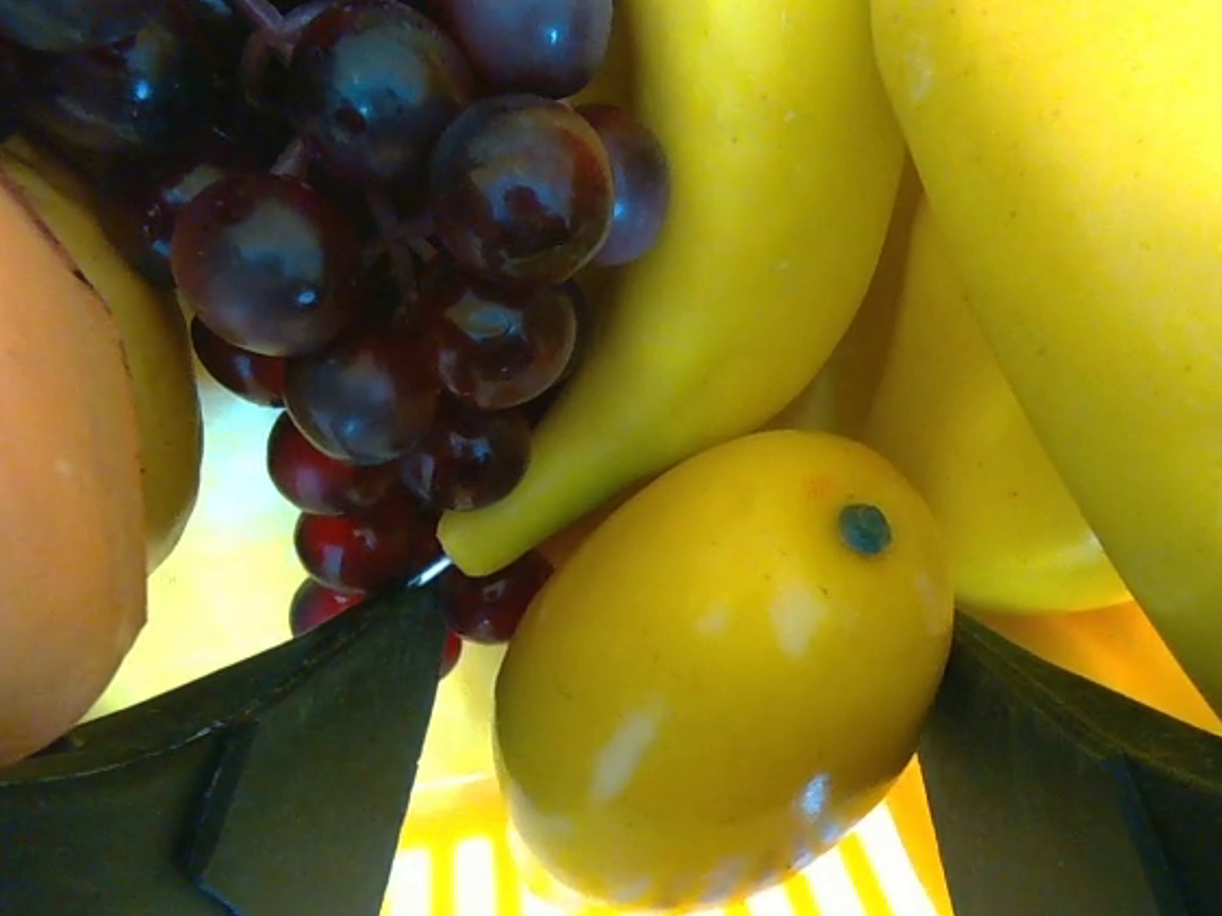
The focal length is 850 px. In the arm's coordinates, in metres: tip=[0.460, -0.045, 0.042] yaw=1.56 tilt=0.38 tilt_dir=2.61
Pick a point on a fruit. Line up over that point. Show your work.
Fruit: pixel (717, 680)
Spot straight below the gripper: (666, 597)
Gap right in the picture ≈ -0.001 m
Gap up in the picture ≈ 0.020 m, after correcting for the viewing angle (in raw pixels, the point is below the landing spot)
Picture right, in the arm's axes = (cos(yaw), sin(yaw)) = (cos(1.56), sin(1.56)) = (0.011, 1.000)
Picture up, in the arm's axes = (-sin(yaw), cos(yaw)) = (-1.000, 0.011)
Move = gap right × picture right + gap up × picture up = -0.001 × (0.011, 1.000) + 0.020 × (-1.000, 0.011) = (-0.020, -0.001) m
New position = tip + move = (0.460, -0.045) + (-0.020, -0.001) = (0.440, -0.046) m
Distance to move = √((-0.020)² + (-0.001)²) = 0.02002 m
Lined up before the move (within 0.02 m)? 0.02002 ≥ 0.02, so no
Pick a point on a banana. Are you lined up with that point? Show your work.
Banana: pixel (756, 87)
Spot straight below the gripper: (666, 597)
Gap right in the picture ≈ 0.005 m
Gap up in the picture ≈ 0.084 m
Picture right, in the arm's axes = (cos(yaw), sin(yaw)) = (cos(1.56), sin(1.56)) = (0.011, 1.000)
Picture up, in the arm's axes = (-sin(yaw), cos(yaw)) = (-1.000, 0.011)
Move = gap right × picture right + gap up × picture up = 0.005 × (0.011, 1.000) + 0.084 × (-1.000, 0.011) = (-0.084, 0.006) m
New position = tip + move = (0.460, -0.045) + (-0.084, 0.006) = (0.376, -0.039) m
Distance to move = √((-0.084)² + 0.006²) = 0.084 m
Lined up (within 0.02 m)? 0.084 ≥ 0.02, so no
